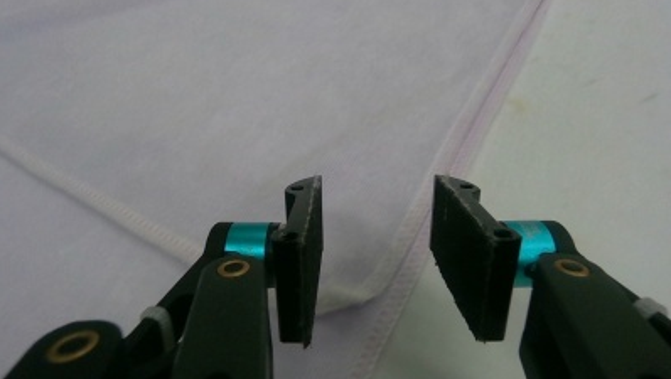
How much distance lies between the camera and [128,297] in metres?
0.132

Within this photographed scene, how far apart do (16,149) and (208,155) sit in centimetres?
10.4

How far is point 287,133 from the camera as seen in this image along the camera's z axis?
16.7 centimetres

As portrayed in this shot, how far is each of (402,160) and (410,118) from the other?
0.024m

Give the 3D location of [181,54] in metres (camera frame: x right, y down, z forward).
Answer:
(-0.089, -0.078, 0.212)

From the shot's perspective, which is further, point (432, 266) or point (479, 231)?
point (432, 266)

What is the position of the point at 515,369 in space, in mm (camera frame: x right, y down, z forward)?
(52, 52, 105)

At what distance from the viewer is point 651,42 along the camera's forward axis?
0.174 metres

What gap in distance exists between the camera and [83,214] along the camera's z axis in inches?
6.13

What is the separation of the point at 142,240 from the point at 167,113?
2.80 inches

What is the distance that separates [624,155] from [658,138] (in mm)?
17

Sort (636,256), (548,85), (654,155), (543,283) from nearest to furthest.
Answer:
1. (543,283)
2. (636,256)
3. (654,155)
4. (548,85)

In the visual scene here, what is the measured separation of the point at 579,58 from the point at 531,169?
0.075m

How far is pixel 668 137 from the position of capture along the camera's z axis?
0.469 ft

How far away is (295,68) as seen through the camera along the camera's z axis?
19.2cm

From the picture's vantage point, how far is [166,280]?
0.133 meters

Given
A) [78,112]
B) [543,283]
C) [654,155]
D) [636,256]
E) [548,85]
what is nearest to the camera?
[543,283]

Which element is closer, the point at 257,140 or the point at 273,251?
the point at 273,251

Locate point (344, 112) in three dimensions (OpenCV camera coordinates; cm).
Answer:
(0.4, -3.6, 17.0)

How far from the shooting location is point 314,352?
11.3cm

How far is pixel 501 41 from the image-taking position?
18.6 cm

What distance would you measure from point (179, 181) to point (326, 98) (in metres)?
0.077

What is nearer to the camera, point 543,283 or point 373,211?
point 543,283
